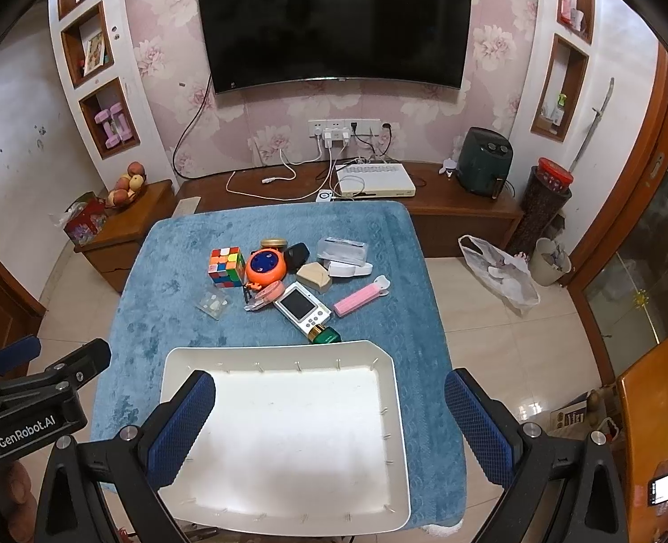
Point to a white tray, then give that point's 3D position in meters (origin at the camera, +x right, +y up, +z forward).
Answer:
[282,354], at (-0.069, -0.111, 0.353)

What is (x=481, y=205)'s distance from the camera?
1132 millimetres

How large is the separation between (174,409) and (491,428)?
0.354 feet

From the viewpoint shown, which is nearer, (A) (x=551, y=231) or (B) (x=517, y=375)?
(B) (x=517, y=375)

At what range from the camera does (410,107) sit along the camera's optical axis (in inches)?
43.33

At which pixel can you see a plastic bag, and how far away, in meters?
(501, 271), 1.258 meters

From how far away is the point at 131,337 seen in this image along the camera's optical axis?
0.43 metres

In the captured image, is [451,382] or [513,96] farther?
[513,96]

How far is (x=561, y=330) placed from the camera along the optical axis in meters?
1.11

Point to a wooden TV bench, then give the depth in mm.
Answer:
(439, 195), 1156 mm

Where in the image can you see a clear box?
(342,250)

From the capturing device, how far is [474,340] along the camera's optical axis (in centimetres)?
111.3

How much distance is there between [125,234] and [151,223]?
130 millimetres

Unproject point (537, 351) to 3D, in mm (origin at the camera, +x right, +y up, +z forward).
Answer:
(1002, -370, 1048)

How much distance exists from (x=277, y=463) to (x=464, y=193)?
129.0cm

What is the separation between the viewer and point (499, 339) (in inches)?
43.51

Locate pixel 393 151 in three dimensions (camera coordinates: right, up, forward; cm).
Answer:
(29.9, 61.6, 129.4)

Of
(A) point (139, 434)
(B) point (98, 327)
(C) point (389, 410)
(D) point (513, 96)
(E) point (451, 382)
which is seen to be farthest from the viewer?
(B) point (98, 327)

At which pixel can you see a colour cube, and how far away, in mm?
(226, 266), 464 mm

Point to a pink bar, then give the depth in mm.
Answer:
(360, 298), 454 mm

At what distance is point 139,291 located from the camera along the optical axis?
1.629 feet

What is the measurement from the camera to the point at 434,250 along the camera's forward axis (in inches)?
52.59

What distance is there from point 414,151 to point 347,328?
1.18 m
